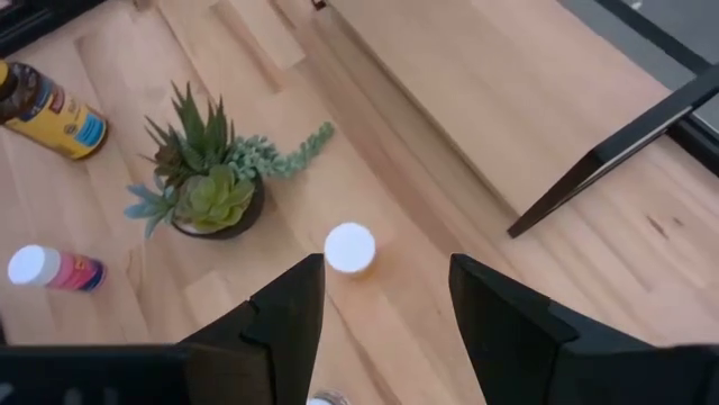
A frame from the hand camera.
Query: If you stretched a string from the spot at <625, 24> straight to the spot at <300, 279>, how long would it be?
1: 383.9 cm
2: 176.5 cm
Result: 2
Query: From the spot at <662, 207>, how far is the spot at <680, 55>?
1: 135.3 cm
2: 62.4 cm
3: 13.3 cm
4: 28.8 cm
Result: 1
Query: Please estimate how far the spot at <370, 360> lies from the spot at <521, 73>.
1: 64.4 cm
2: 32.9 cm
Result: 2
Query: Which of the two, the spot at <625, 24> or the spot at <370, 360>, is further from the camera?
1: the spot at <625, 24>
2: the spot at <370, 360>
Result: 1
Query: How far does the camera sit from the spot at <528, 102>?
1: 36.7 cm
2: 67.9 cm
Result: 1
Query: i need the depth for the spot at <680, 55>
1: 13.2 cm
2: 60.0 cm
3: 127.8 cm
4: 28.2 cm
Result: 3
